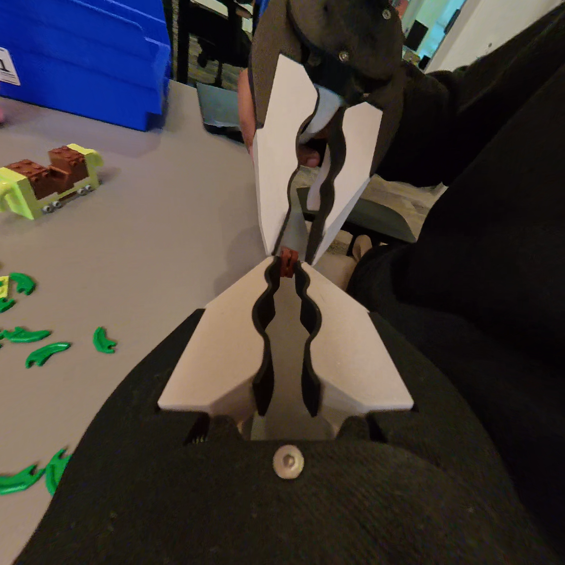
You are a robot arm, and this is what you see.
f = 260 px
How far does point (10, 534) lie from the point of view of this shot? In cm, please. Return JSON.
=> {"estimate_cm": 10.6}
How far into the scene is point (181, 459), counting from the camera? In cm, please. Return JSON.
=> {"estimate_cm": 5.1}
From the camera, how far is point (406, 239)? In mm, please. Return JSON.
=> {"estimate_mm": 431}
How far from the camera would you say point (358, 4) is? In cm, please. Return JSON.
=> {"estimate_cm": 14.3}
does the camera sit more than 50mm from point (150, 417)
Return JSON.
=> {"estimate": true}
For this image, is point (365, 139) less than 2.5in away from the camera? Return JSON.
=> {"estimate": false}
